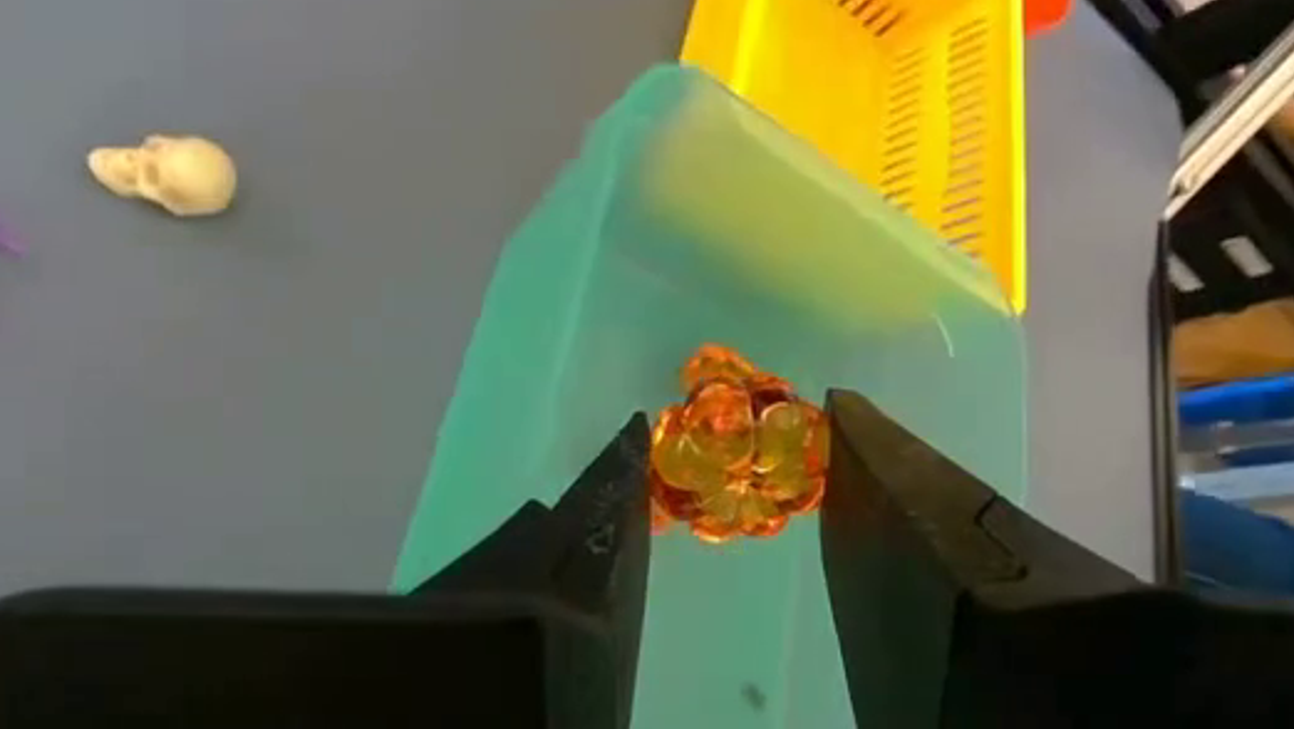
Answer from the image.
Should a person facing the camera turn left to look at the pale skull?
No.

If the left half of the photo were blacked out, could you still see the pale skull?
No.

